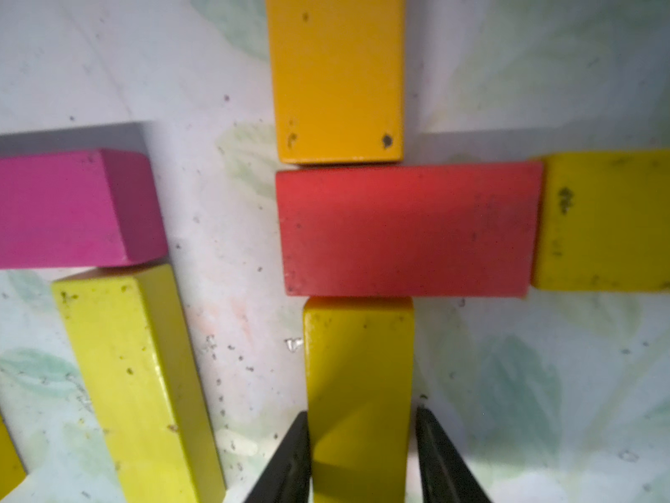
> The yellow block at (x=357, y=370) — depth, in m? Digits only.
0.074
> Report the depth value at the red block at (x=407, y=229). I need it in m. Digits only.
0.065
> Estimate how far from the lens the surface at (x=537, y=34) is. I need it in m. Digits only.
0.064
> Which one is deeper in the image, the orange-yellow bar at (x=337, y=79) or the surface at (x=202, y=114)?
surface at (x=202, y=114)
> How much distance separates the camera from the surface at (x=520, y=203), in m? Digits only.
0.060
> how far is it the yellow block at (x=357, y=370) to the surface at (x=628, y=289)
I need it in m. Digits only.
0.066
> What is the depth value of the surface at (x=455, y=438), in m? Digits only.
0.091
